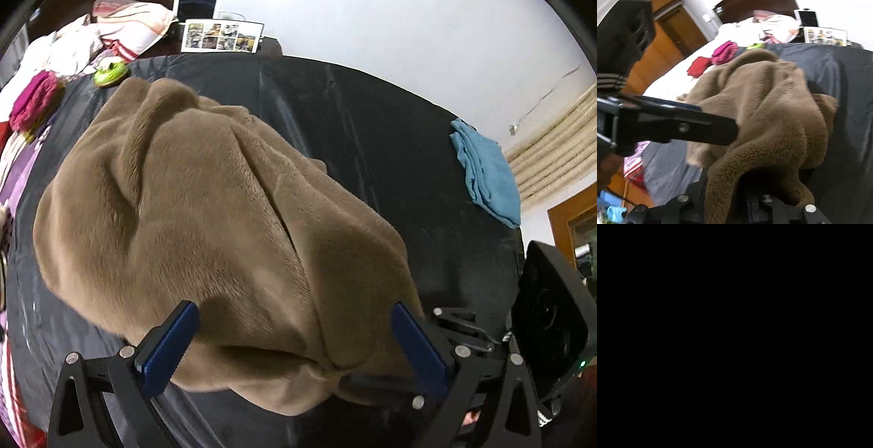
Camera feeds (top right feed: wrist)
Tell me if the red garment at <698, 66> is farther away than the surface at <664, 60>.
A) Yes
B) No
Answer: B
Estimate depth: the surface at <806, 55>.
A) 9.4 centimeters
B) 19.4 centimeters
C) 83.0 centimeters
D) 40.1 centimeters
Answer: D
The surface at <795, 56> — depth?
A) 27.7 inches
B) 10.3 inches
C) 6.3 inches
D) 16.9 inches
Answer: D
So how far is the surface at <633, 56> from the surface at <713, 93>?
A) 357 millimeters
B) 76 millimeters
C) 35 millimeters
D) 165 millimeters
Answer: D
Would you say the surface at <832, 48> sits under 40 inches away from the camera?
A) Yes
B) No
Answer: A
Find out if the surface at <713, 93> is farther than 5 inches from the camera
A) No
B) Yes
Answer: B
